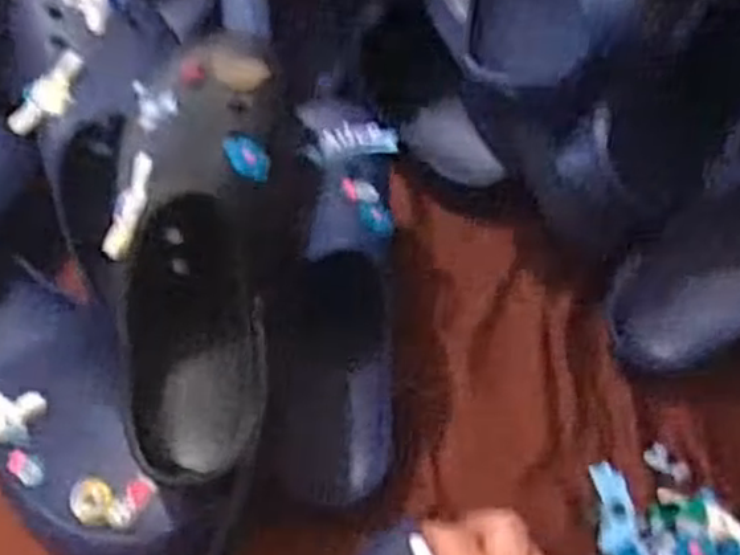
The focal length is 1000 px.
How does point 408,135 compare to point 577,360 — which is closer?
point 577,360

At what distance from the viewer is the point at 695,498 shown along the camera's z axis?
2.071 ft

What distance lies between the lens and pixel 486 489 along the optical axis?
0.65 meters

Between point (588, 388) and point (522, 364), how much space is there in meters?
0.05

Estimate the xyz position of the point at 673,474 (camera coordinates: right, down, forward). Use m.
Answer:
(0.199, 0.130, 0.647)

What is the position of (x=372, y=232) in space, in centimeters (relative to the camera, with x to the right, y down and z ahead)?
(0.2, -2.8, 63.3)

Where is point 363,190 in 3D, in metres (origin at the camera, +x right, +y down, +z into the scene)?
(-0.004, -0.057, 0.653)

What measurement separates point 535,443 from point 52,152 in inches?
14.87

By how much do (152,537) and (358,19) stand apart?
1.358 feet

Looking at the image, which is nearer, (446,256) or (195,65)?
(195,65)

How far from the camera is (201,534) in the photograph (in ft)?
1.82

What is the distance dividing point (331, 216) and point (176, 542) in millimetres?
219

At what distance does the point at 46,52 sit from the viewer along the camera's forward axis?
725mm

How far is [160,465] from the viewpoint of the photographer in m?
0.56

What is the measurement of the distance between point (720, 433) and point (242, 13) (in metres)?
0.45

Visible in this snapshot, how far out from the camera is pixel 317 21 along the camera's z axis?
77.1 centimetres

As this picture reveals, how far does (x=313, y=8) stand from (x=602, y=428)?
1.241 feet

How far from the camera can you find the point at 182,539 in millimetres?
580

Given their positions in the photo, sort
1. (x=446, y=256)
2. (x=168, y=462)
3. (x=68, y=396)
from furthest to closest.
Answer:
(x=446, y=256), (x=68, y=396), (x=168, y=462)

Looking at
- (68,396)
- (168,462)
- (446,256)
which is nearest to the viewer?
(168,462)

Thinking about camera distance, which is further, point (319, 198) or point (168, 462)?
point (319, 198)

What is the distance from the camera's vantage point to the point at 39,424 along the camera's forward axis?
0.61 meters

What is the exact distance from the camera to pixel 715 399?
67.7 cm
